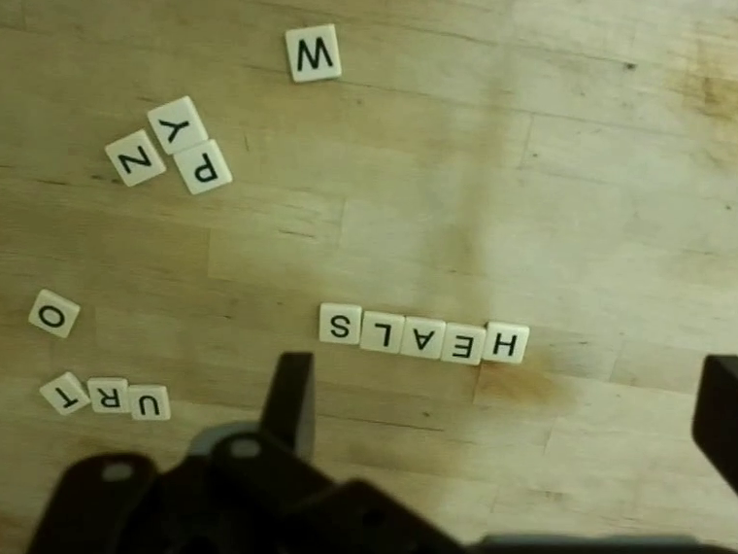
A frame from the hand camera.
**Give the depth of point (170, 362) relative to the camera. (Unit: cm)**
approximately 34cm

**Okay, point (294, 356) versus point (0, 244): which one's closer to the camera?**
point (294, 356)

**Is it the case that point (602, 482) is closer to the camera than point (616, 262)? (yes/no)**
no

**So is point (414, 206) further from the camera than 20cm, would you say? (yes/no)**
yes

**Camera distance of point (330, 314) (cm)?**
approximately 32cm

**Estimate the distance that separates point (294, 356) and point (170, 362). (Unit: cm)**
approximately 21cm

